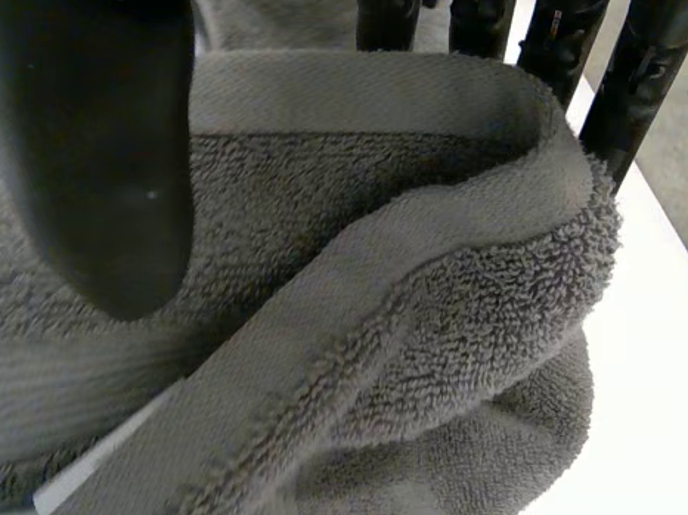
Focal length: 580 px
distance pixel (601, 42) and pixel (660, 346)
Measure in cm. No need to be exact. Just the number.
52
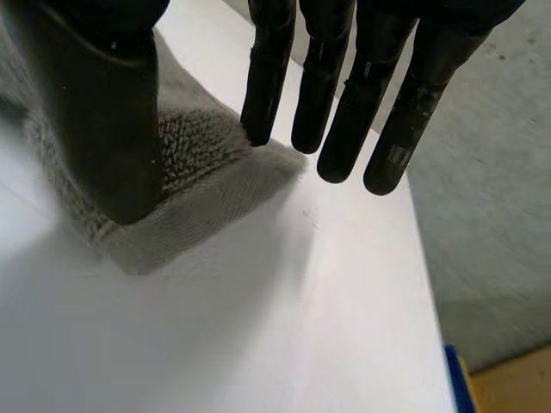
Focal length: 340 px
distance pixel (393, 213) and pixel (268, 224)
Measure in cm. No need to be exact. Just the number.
22
